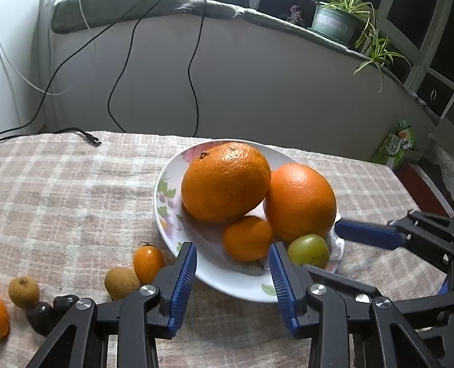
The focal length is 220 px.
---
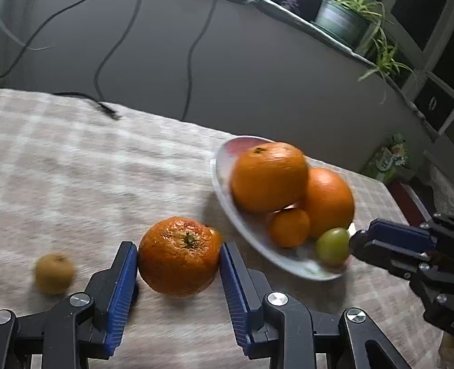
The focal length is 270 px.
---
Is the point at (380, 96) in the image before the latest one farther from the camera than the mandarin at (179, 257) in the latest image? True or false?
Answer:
True.
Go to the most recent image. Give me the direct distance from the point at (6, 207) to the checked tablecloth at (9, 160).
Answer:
5.0 centimeters.
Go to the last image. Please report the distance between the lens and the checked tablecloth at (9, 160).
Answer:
16.7 centimeters.
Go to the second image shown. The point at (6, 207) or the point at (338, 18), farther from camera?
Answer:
The point at (338, 18).
